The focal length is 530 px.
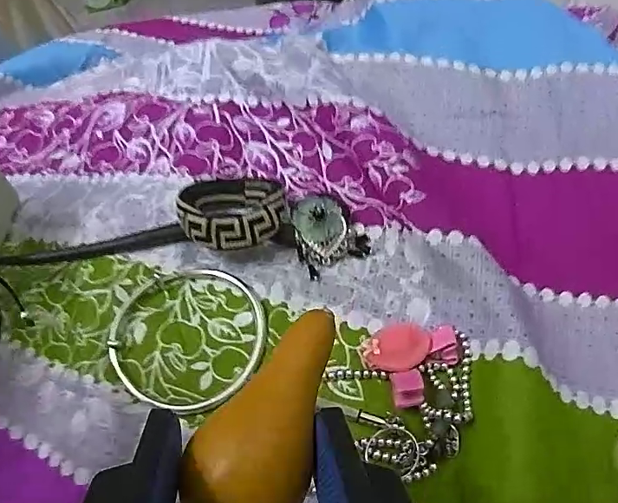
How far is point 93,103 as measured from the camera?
29.3 cm

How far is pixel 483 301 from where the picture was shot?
0.201 metres

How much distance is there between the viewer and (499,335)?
0.191 metres

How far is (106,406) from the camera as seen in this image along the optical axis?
0.196 m

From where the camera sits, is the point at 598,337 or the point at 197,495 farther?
the point at 598,337

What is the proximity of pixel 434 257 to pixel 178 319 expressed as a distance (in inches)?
4.38

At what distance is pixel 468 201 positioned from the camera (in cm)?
24.2

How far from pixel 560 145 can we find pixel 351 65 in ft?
0.394

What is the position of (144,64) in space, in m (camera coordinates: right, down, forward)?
(-0.101, -0.120, 0.312)

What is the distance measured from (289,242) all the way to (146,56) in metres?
0.170

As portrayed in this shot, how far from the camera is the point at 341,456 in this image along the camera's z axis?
97 mm

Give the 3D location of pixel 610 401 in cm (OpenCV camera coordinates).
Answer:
(12.5, 5.8, 18.6)

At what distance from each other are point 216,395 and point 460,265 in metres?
0.110

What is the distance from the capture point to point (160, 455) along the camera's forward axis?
94 millimetres

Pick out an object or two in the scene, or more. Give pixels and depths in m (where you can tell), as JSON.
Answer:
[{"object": "silver ring", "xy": [187, 337]}, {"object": "pink clip", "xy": [409, 353], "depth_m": 0.195}, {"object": "woven bangle", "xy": [231, 214]}, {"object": "green brooch", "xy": [316, 228], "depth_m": 0.235}, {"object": "ball chain", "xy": [409, 436]}]

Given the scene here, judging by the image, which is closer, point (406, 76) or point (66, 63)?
point (406, 76)

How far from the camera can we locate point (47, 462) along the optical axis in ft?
0.605

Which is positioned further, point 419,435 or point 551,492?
point 419,435
